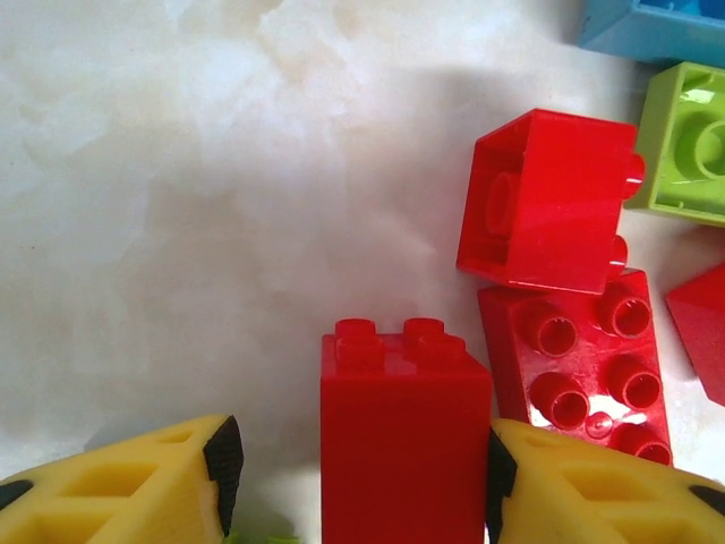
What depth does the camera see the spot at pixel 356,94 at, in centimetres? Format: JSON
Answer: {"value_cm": 10.4}
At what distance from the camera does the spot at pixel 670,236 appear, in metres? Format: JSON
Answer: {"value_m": 0.112}
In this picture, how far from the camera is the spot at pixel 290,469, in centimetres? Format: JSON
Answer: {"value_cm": 11.4}
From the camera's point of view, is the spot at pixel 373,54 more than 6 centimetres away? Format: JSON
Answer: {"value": true}
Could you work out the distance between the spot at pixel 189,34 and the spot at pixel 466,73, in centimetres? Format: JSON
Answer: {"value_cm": 6.4}
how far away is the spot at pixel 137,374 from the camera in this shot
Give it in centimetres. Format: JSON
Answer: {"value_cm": 10.9}
